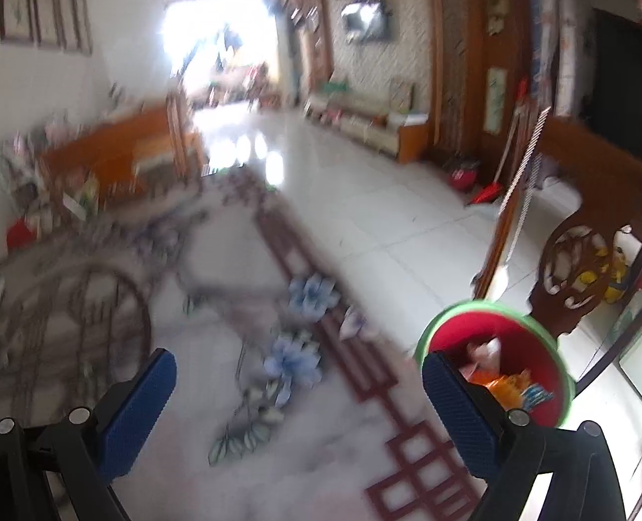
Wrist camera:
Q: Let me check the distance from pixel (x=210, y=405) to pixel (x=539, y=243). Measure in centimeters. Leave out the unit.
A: 205.7
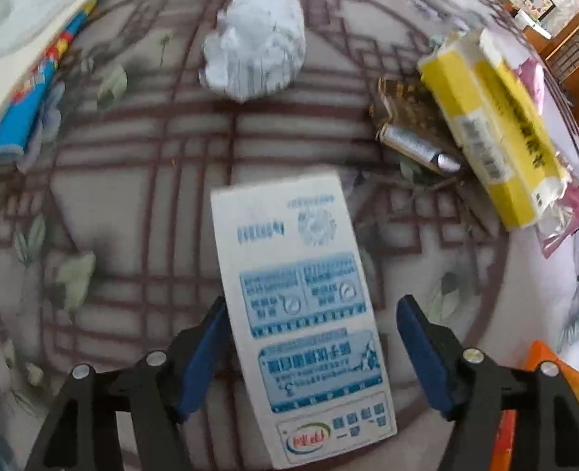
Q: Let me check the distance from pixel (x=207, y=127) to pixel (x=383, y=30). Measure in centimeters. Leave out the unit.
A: 18.1
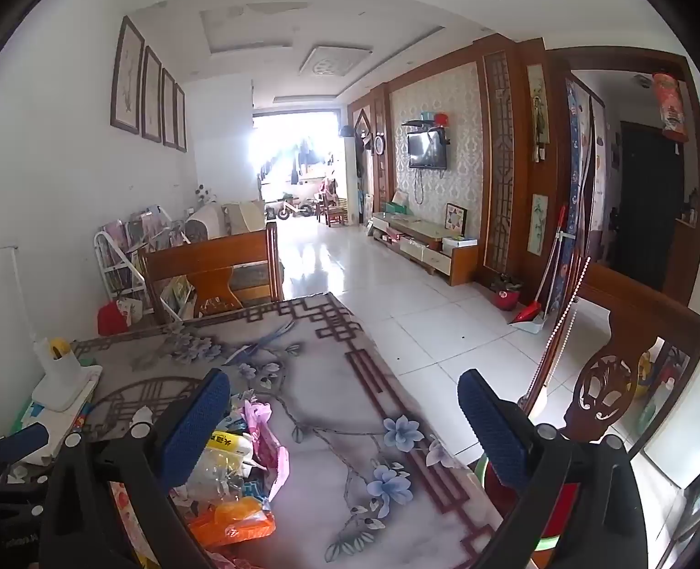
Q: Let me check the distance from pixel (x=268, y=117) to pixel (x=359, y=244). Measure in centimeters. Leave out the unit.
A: 312.4
